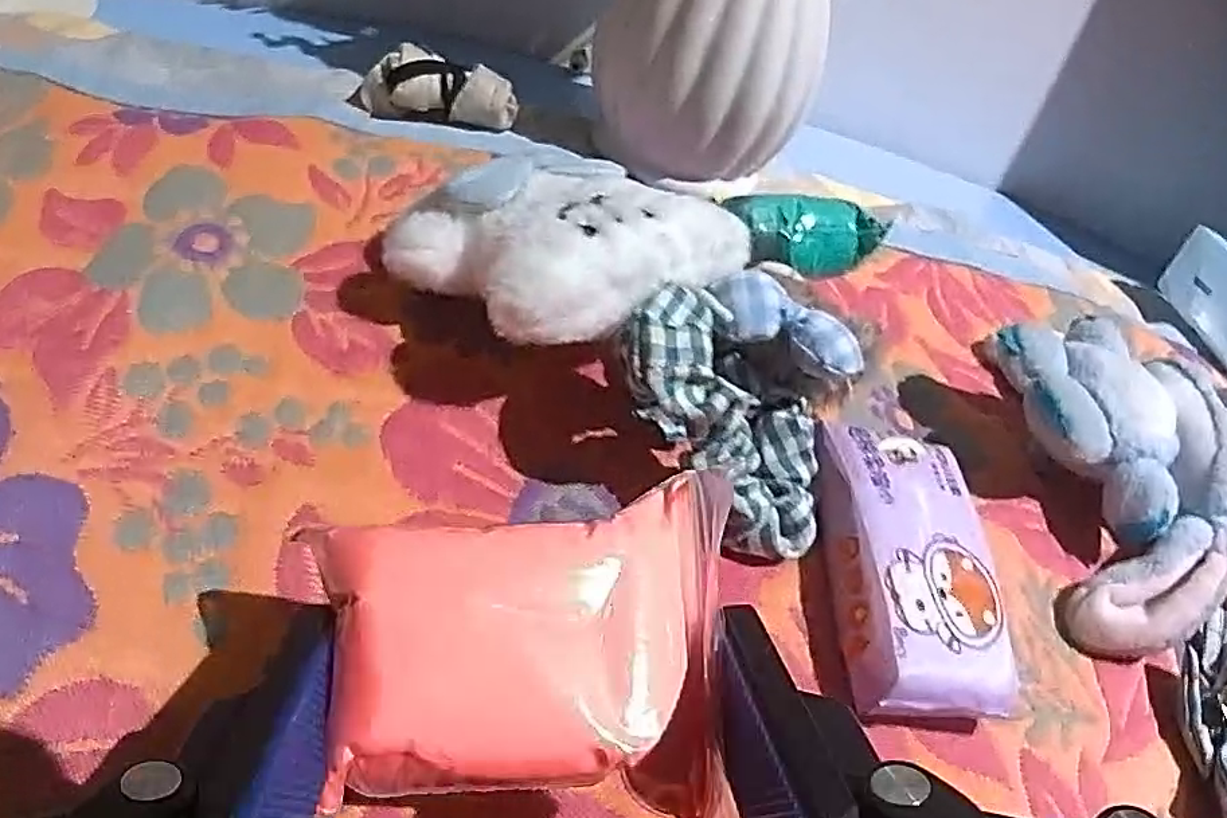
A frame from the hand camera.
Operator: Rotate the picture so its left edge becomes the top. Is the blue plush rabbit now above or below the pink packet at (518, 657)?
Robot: Below
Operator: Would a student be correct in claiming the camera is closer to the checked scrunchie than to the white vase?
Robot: Yes
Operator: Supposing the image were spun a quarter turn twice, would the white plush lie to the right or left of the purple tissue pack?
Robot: Right
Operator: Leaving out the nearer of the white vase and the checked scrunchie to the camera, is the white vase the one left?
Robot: Yes
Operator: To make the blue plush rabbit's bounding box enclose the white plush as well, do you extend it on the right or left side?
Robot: Left
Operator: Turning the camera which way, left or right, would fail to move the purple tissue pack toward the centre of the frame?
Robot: Left
